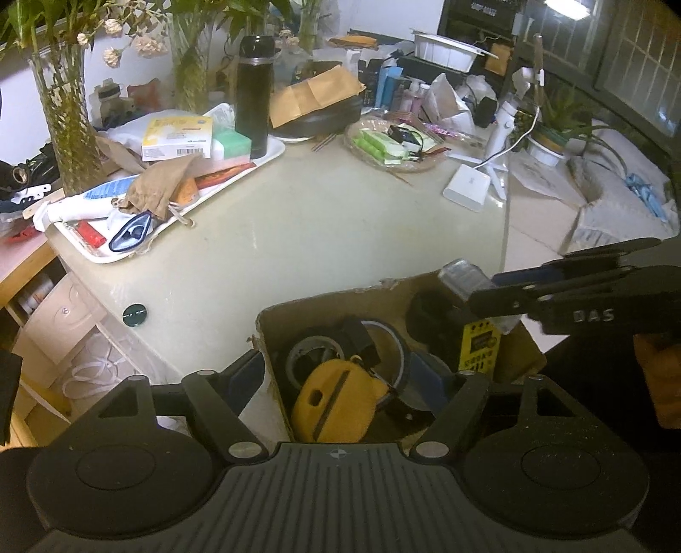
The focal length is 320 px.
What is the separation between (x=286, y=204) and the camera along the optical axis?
473 mm

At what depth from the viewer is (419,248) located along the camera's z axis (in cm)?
45.0

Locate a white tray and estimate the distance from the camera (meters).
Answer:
(272, 155), 0.554 meters

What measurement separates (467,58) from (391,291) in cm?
95.8

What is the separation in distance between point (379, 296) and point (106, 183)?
0.497 metres

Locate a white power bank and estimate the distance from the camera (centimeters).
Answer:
(467, 187), 56.5 centimeters

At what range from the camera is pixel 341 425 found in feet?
0.628

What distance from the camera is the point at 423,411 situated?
23.8cm

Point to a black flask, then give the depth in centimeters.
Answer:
[255, 93], 46.4 centimeters

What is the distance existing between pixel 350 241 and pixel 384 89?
2.048 ft

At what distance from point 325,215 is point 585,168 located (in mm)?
1774

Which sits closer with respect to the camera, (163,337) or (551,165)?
(163,337)

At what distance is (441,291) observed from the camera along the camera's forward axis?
0.315 metres

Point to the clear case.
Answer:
(463, 280)

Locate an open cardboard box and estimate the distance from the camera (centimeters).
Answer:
(332, 298), 26.6 centimeters

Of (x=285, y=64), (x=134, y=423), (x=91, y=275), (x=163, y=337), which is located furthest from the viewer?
(x=285, y=64)

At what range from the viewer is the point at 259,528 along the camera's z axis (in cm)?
3.9

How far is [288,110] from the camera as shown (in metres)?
0.552

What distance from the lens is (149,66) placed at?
67.6 cm

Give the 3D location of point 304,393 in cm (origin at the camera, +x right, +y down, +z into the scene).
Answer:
(-2.3, 7.6, 20.6)

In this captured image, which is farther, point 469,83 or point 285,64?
point 469,83

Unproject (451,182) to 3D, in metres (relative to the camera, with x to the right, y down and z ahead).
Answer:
(0.223, -0.197, 0.568)

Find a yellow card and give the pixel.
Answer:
(478,345)
